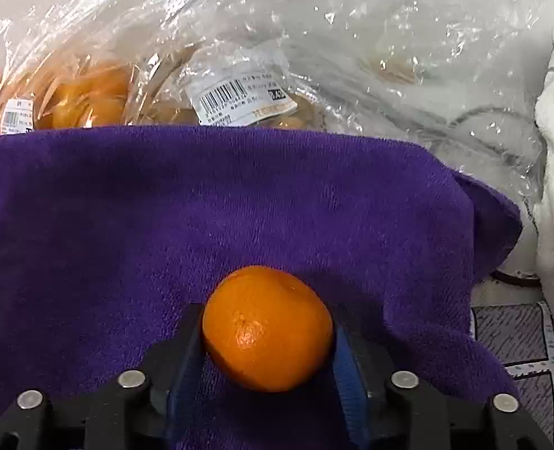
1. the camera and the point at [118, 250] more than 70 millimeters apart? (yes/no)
Yes
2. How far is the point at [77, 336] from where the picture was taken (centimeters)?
12.9 centimeters
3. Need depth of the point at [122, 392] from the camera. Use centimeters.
6.7 centimeters
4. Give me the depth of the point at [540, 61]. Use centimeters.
16.9 centimeters
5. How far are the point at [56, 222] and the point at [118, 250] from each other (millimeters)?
50 millimeters
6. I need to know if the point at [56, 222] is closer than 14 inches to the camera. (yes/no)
Yes
